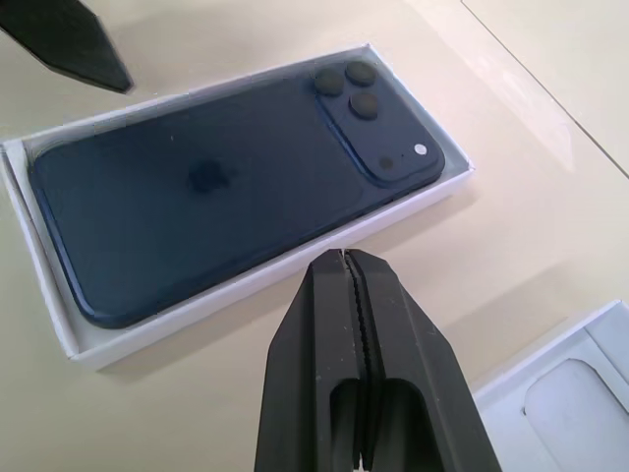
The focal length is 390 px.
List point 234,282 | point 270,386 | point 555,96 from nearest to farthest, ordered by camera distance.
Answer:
point 270,386, point 234,282, point 555,96

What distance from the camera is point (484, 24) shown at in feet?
0.913

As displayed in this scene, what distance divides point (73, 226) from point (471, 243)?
0.172 metres

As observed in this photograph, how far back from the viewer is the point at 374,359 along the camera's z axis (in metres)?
0.061

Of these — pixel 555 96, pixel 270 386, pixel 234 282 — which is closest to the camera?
pixel 270 386

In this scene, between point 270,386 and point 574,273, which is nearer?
point 270,386

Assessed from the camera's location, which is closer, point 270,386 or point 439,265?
point 270,386

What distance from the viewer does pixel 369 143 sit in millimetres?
183

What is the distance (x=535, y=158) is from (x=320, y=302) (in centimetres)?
20.7

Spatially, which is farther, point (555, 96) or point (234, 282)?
point (555, 96)

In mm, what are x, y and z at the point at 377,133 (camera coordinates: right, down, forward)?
(33, -49, 187)

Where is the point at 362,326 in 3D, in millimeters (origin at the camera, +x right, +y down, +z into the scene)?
(9, 16, 68)

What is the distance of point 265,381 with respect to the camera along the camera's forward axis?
6.7cm

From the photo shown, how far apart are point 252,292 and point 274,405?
0.094 metres

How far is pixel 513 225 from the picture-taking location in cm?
19.6

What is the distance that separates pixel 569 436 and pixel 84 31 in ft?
0.811

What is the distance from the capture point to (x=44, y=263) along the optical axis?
14.0 centimetres

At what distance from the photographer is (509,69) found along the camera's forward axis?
260 mm

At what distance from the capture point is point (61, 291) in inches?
5.23

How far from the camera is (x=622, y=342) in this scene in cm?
16.9

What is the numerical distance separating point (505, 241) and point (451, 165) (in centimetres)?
4.6

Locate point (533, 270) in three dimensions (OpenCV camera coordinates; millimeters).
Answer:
(109, 17, 188)
